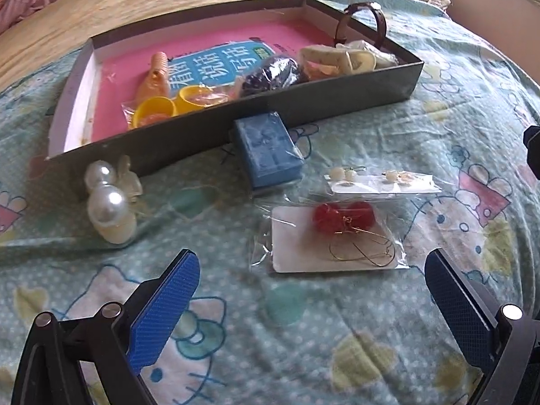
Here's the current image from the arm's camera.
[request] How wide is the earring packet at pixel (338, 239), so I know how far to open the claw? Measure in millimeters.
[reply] Just about 37 mm.
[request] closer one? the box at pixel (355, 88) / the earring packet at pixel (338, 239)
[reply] The earring packet is closest.
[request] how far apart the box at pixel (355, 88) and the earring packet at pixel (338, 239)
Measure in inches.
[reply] The distance is about 4.5 in.
